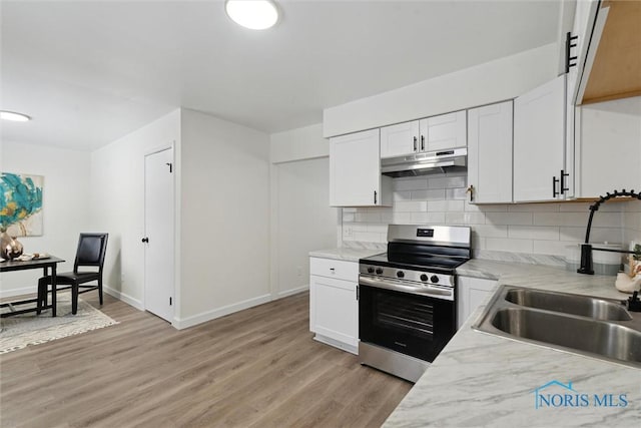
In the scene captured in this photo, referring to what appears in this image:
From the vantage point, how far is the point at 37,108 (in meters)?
3.29

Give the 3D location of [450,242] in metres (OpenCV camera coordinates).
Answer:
(1.12, 0.24, 2.54)

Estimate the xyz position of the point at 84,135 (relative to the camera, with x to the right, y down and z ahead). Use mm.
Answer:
(-3531, -1169, 4406)

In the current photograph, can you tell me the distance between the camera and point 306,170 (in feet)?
16.3

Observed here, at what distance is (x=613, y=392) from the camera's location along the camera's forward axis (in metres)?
0.64

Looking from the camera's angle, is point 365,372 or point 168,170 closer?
point 365,372

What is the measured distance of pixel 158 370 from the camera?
8.07 feet

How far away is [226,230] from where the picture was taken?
3.76 m

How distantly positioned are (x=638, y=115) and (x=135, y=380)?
3.60 meters

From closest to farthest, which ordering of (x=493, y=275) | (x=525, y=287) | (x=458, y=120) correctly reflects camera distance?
1. (x=525, y=287)
2. (x=493, y=275)
3. (x=458, y=120)

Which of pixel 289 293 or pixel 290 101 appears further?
pixel 289 293

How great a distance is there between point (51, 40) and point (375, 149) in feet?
8.41

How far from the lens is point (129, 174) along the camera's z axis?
4309mm

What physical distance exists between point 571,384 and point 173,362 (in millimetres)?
2821

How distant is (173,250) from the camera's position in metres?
3.37

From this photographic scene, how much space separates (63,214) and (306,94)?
5080 mm

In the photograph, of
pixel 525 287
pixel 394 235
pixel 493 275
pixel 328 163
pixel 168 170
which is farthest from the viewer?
pixel 328 163

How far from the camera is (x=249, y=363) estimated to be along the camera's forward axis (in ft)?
8.42

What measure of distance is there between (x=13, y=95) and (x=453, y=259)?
4.46 metres

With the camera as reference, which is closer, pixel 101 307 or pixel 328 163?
pixel 101 307

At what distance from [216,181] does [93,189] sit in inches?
130

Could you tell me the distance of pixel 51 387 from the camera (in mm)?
2225

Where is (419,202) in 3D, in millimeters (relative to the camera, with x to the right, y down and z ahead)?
(962, -107, 2869)
